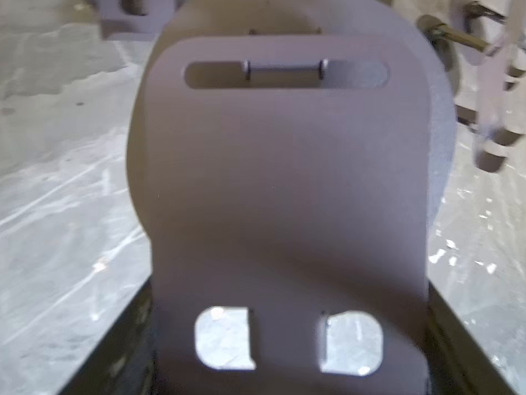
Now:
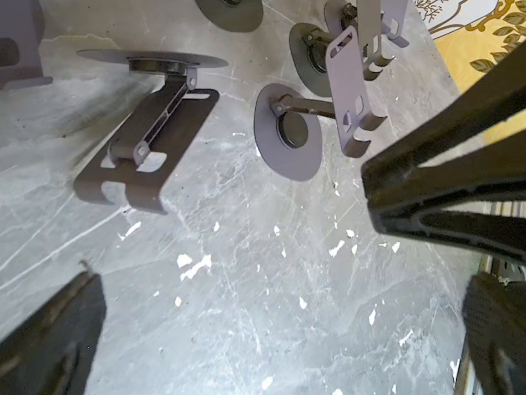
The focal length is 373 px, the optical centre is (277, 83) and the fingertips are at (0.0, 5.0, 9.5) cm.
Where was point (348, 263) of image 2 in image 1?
[445, 274]
